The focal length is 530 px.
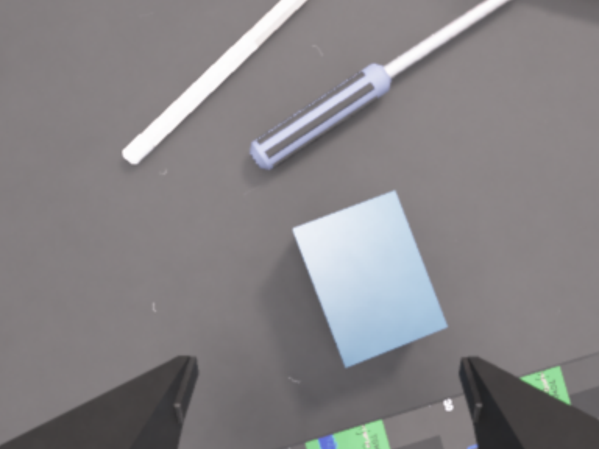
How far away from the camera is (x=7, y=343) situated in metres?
0.25

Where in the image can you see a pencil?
[220, 70]

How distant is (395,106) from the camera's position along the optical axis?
0.835 ft

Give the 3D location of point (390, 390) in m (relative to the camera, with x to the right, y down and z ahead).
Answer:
(0.043, 0.078, 0.241)

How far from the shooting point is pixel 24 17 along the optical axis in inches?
10.31

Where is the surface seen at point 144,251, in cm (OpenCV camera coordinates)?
(-7.0, 1.3, 25.0)

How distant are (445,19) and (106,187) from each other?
0.591 ft

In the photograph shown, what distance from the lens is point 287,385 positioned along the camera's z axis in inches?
9.53

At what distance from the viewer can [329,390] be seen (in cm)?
24.1

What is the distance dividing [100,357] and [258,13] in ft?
0.58

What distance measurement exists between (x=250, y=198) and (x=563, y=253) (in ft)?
0.50

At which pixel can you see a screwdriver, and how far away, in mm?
[361,89], 240 mm

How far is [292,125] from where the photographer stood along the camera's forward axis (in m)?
0.24

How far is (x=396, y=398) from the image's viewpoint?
24.0 cm

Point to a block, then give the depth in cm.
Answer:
(370, 278), 20.9 cm

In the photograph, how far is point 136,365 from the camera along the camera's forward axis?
24.4cm
